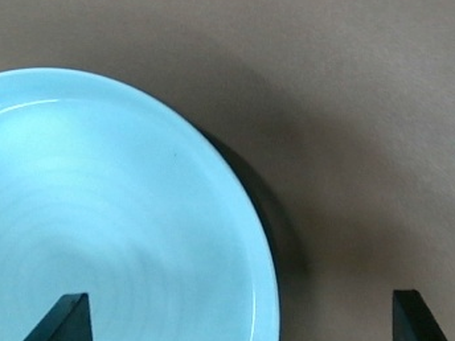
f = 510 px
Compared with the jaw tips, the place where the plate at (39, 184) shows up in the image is higher.
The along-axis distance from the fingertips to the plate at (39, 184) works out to 0.056 m.
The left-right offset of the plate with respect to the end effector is 0.089 m to the left.
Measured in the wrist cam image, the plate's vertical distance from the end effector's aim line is 0.024 m up.
